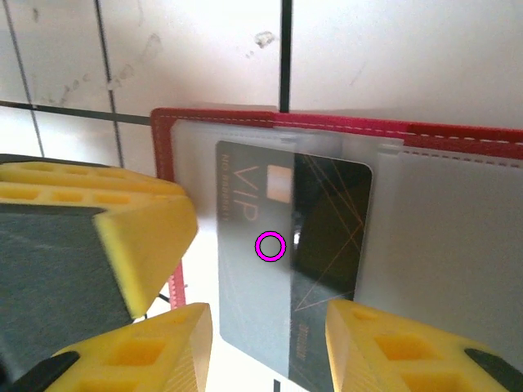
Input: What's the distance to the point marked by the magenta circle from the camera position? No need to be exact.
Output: 111 mm.
